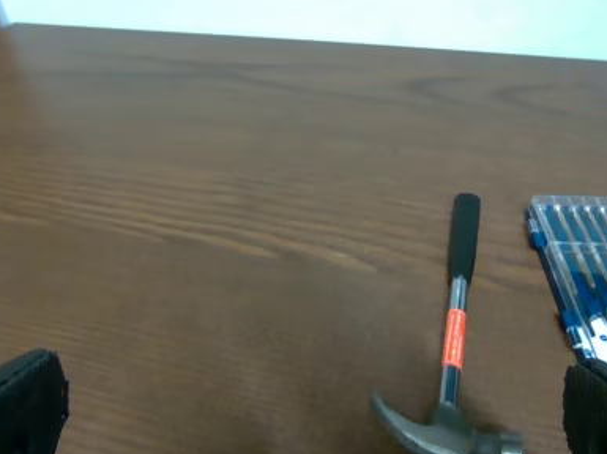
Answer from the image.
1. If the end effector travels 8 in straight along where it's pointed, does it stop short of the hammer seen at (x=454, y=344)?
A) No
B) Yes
A) No
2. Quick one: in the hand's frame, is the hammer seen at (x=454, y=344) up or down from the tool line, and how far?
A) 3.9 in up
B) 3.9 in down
B) 3.9 in down
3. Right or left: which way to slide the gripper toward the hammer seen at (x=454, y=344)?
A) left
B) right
B) right
